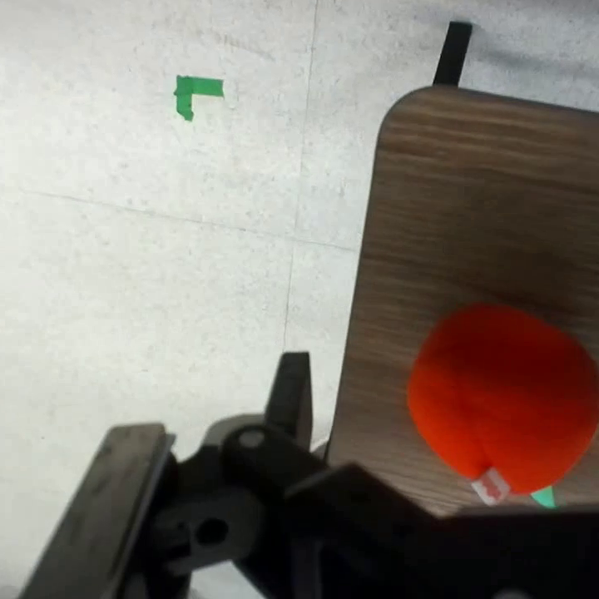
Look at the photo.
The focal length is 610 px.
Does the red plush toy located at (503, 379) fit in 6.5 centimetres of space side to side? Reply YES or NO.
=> YES
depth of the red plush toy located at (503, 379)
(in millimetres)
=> 152 millimetres from the camera.
